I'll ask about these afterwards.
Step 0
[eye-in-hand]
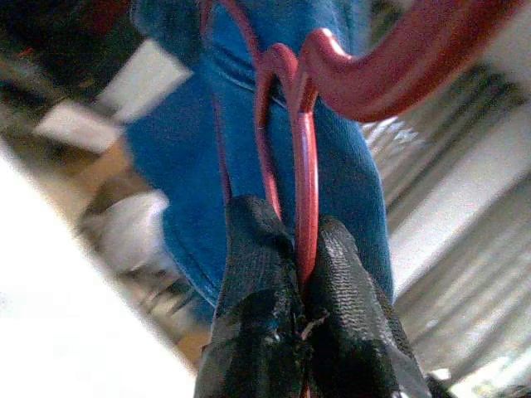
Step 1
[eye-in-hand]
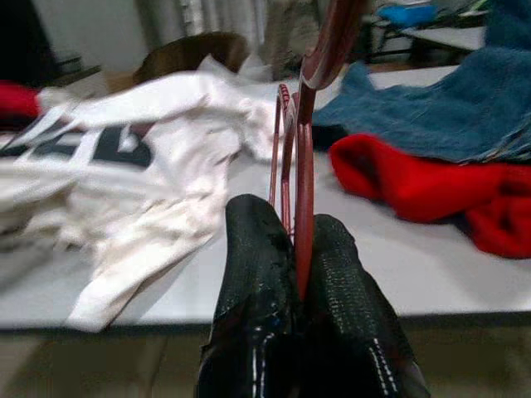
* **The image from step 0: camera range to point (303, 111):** 2.9 inches.
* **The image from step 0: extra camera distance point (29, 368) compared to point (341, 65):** 13.1 inches.
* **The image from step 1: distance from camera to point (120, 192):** 12.3 inches.
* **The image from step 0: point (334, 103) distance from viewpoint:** 2.5 inches.
